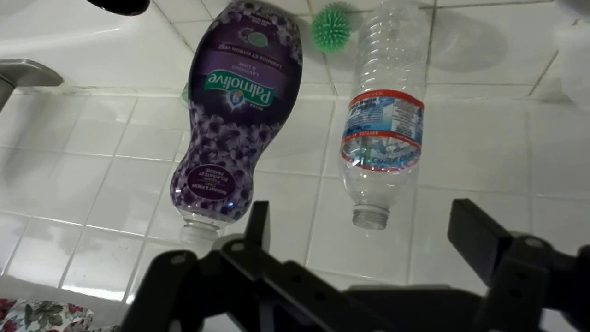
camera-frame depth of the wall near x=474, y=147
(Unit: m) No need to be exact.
~0.38 m
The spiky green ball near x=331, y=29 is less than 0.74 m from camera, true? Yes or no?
yes
